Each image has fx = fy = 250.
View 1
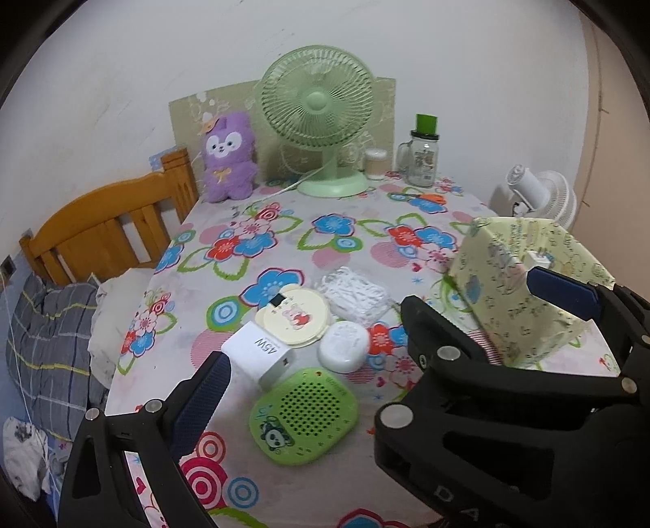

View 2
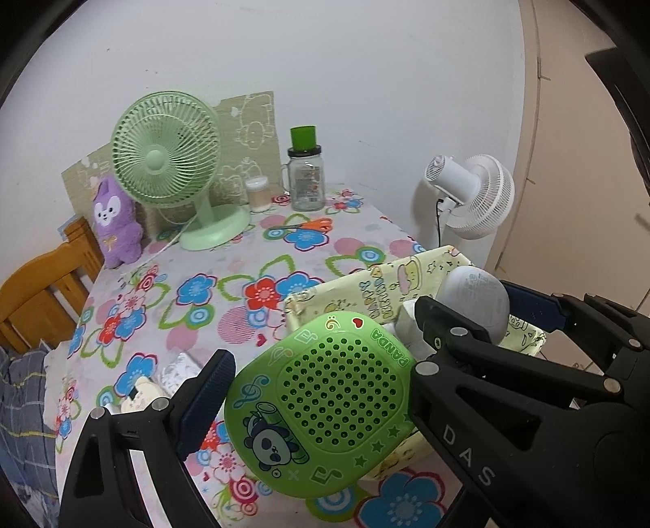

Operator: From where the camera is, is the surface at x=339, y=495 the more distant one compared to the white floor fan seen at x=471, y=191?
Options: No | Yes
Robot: No
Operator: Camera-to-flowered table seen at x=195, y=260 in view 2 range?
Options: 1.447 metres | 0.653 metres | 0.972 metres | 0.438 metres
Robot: 0.438 metres
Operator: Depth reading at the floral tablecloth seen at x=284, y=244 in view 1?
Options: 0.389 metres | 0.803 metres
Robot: 0.389 metres
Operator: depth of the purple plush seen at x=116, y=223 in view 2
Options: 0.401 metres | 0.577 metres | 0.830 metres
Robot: 0.401 metres
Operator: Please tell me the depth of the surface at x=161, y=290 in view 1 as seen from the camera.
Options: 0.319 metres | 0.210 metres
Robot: 0.319 metres
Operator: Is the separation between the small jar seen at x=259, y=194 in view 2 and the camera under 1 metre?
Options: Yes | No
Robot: Yes
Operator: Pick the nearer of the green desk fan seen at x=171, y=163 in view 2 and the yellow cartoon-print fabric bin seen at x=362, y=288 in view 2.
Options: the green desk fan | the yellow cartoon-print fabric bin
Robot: the yellow cartoon-print fabric bin
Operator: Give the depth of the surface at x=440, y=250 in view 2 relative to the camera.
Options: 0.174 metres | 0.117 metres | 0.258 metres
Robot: 0.258 metres
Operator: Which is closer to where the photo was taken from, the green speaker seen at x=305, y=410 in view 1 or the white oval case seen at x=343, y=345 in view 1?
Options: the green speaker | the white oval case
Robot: the green speaker
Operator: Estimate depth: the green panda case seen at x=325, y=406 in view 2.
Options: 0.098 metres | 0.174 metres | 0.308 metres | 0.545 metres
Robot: 0.098 metres
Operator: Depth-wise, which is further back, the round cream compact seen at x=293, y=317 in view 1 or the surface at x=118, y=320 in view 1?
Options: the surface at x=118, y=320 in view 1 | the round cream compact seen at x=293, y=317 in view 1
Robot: the surface at x=118, y=320 in view 1
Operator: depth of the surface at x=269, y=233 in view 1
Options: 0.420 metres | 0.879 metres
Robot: 0.420 metres
